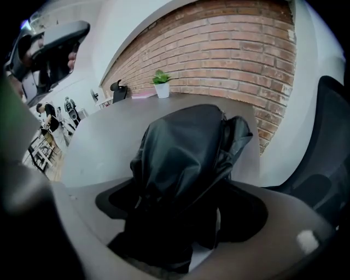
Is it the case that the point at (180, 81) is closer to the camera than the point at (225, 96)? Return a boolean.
False
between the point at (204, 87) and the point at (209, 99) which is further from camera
The point at (204, 87).
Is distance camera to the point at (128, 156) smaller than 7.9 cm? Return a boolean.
False
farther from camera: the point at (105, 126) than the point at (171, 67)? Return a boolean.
False
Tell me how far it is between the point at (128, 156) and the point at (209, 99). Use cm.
Roughly 45.9 cm.
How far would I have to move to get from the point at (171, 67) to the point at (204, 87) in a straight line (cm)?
Roughly 31.9 cm.
